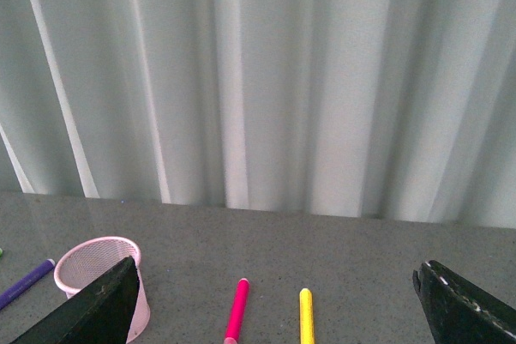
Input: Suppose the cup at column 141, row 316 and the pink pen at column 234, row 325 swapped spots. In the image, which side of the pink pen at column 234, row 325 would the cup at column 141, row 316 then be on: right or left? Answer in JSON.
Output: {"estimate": "right"}
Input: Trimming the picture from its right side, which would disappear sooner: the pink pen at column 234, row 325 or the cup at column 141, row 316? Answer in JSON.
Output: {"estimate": "the pink pen"}
